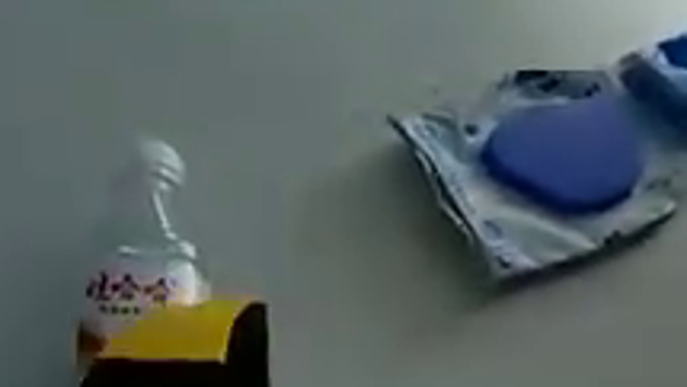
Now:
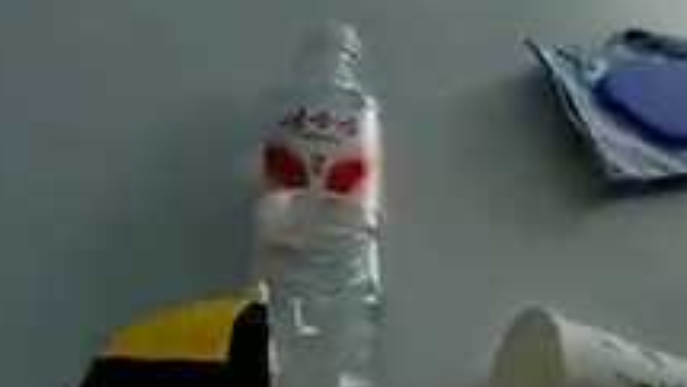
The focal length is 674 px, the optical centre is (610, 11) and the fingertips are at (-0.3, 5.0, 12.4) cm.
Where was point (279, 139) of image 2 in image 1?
[85, 313]
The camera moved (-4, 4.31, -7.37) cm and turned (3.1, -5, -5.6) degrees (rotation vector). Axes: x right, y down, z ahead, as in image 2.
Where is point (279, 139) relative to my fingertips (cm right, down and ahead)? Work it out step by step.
In image 1: (85, 313)
Lens distortion: too large to triangulate
Estimated depth ≈ 24.2 cm
Right of the camera ≈ -13.2 cm
Down from the camera ≈ 5.1 cm
Offset = (right, down, depth) - fingertips = (-13.2, 5.1, 24.2) - (-0.3, 5.0, 12.4) = (-12.9, 0.1, 11.8) cm
Between the fingers? no
